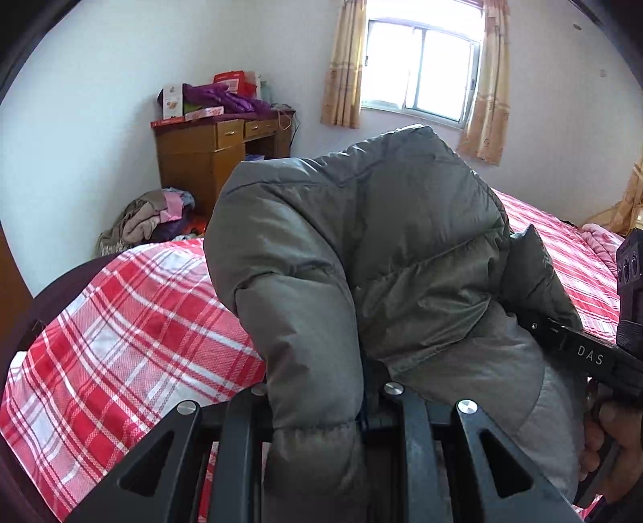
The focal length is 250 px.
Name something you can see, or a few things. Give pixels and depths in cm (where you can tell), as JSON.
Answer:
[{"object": "bed", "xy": [121, 314], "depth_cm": 22.8}, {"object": "wooden desk", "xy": [209, 153], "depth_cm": 115.3}, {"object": "curtained window", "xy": [422, 68]}, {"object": "grey puffer jacket", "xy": [361, 250], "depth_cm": 10.8}]

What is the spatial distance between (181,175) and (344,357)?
1.650 m

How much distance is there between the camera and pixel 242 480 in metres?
0.039

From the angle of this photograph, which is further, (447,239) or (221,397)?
(221,397)

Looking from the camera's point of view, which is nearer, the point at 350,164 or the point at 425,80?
the point at 350,164

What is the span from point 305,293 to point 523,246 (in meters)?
0.167

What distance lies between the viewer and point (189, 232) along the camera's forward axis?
4.305 ft

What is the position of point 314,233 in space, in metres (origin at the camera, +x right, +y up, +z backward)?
(-0.004, 0.017, -0.097)

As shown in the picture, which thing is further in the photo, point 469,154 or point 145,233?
point 469,154

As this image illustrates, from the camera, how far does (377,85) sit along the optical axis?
1.634 m

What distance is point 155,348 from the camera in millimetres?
202

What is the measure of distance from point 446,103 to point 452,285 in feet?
7.470

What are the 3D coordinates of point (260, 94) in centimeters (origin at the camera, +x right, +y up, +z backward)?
(-55.0, 158.8, -167.9)

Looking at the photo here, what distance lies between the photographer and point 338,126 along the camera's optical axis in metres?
1.867

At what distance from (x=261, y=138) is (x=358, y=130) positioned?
2.687ft

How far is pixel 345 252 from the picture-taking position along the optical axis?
0.347 feet

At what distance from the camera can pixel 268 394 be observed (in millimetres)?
67

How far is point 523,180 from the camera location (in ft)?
5.062
